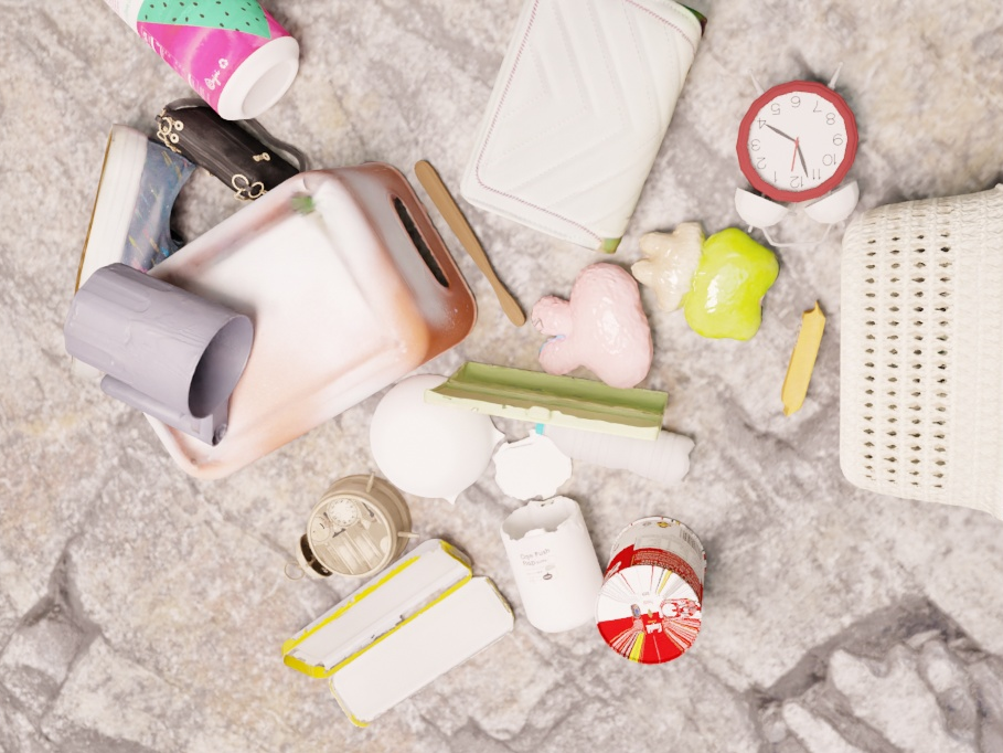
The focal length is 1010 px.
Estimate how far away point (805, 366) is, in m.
0.834
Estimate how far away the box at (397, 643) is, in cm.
96.3
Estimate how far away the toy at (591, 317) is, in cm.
85.9
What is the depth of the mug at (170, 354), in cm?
75.3
